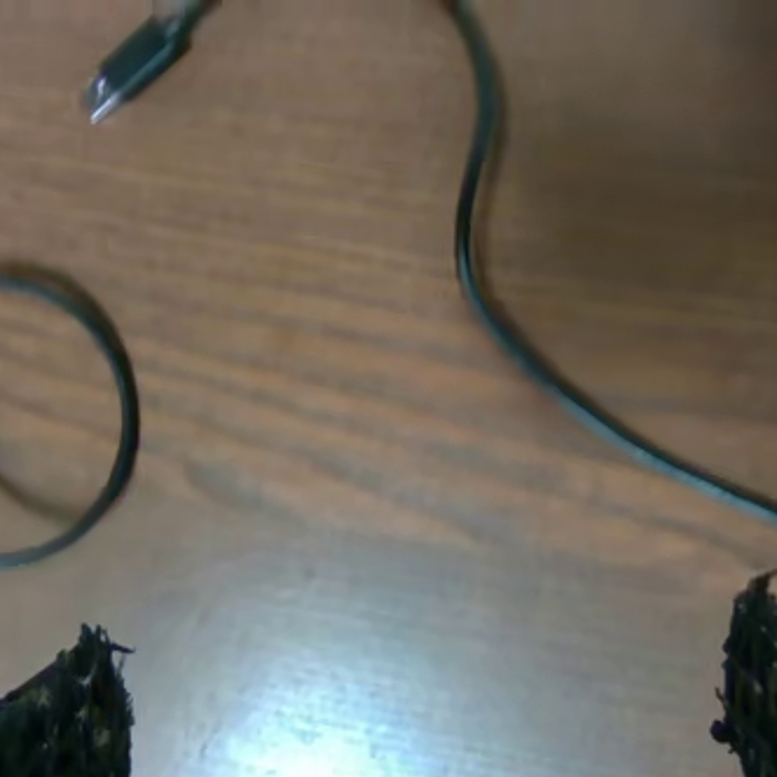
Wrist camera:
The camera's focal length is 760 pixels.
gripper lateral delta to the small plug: left: 0.088 m
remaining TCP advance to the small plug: 0.220 m
